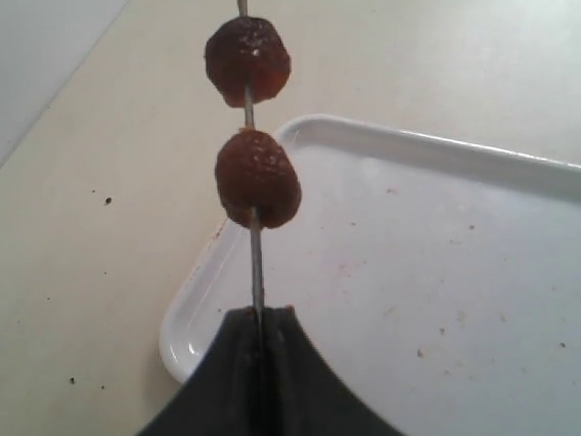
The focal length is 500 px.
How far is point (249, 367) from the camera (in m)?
0.090
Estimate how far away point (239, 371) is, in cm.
8.7
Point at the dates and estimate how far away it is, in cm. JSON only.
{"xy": [249, 60], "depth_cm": 13.2}
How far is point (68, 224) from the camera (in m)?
0.355
